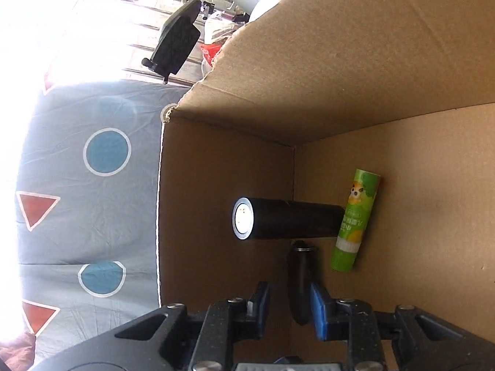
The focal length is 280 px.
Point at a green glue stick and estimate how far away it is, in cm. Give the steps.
Position in the image: (355, 219)
Edges: (340, 271), (369, 172)
Apparent size = √((369 - 340)² + (271 - 172)²) = 103 px
Real size ≈ 6.8 cm
Distance from the camera = focal length · real size / apparent size = 280 · 6.8 / 103 = 18.5 cm
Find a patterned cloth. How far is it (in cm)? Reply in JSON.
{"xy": [89, 183], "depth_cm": 94.1}
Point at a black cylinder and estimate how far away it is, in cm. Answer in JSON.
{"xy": [284, 219], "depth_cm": 15.2}
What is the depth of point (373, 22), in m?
0.078
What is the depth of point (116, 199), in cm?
102.5
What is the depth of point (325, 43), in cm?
9.5
